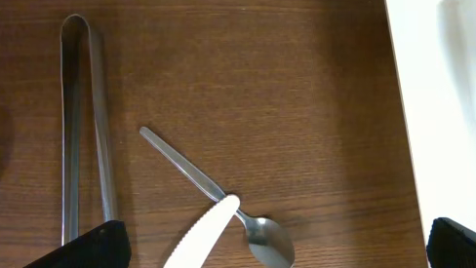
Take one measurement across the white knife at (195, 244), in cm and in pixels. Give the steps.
Actual size ≈ 2.1 cm
Edges: (183, 237), (209, 252)
Size in the image = √((209 − 183)² + (252 − 237)²) = 30 px
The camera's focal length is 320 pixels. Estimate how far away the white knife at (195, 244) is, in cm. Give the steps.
Depth = focal length × actual size / size in the image = 320 × 2.1 / 30 = 22.4 cm
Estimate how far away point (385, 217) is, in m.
0.23
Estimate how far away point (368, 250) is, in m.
0.23
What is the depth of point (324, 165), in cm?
23.3
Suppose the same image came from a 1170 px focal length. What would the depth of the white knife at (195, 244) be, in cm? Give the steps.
Depth = focal length × actual size / size in the image = 1170 × 2.1 / 30 = 81.9 cm
